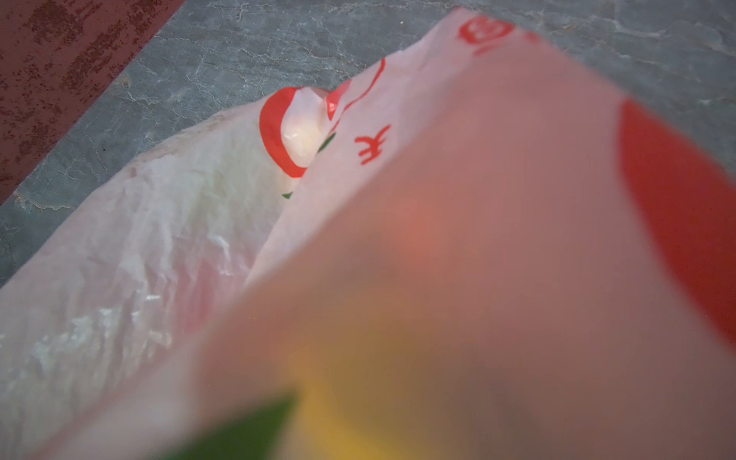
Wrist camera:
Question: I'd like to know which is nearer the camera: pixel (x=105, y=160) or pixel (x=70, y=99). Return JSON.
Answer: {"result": "pixel (x=105, y=160)"}

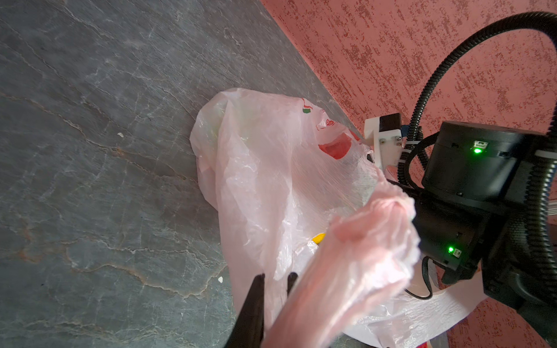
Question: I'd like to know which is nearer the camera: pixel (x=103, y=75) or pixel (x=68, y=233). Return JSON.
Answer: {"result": "pixel (x=68, y=233)"}

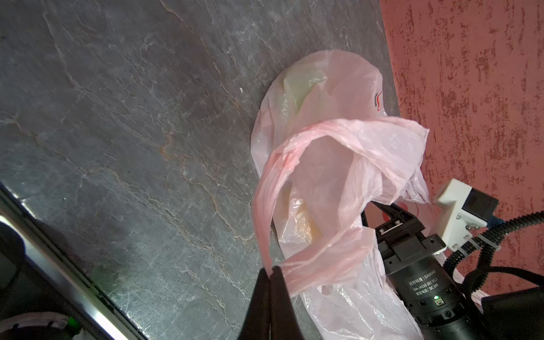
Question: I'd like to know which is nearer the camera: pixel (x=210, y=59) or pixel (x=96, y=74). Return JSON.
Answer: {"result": "pixel (x=96, y=74)"}

